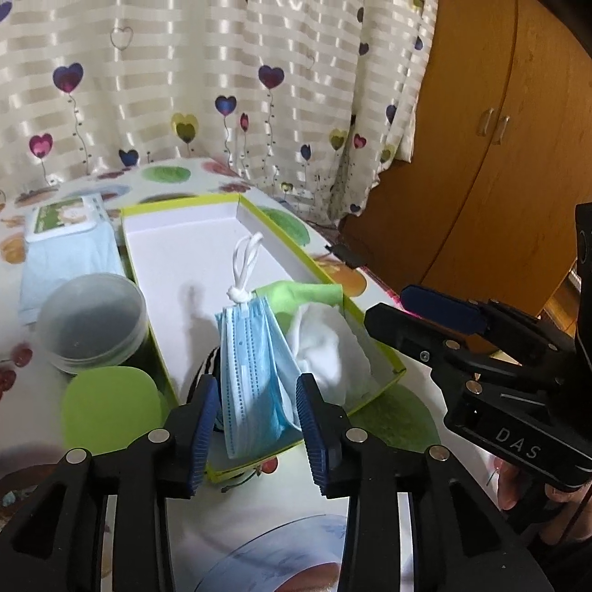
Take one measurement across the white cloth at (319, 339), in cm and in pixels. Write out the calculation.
Physical size ≈ 7.1 cm
Edge pixels: (300, 306), (355, 400)
Size in the image = √((355 − 300)² + (400 − 306)²) = 109 px
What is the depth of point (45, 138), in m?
0.34
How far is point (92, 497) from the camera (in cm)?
5.5
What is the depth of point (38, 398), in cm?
14.8
